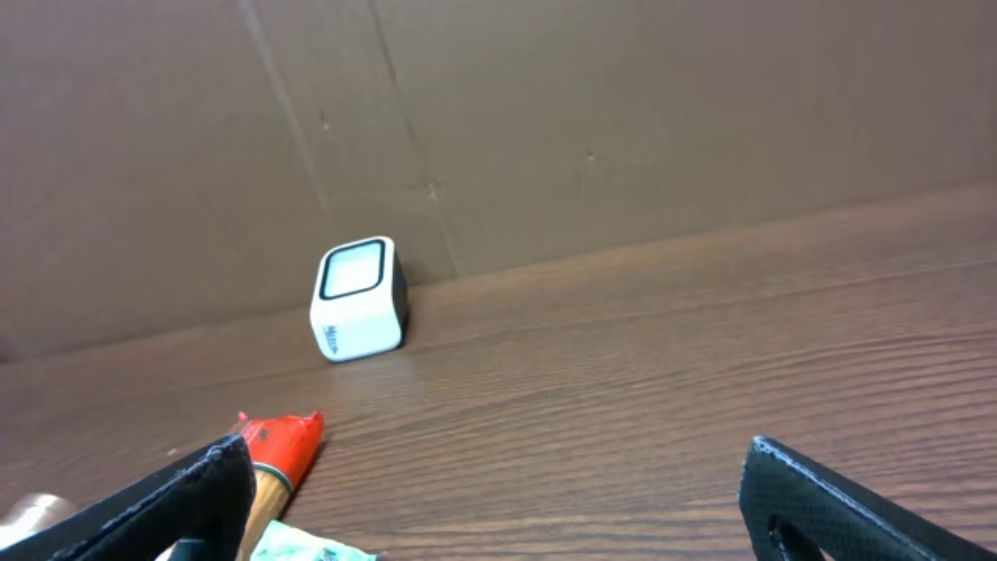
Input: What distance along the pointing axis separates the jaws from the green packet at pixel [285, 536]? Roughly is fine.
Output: About 14 cm along the axis.
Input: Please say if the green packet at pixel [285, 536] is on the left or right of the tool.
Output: Easy: left.
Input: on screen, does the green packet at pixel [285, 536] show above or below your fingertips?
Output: In the picture, the green packet at pixel [285, 536] is below the fingertips.
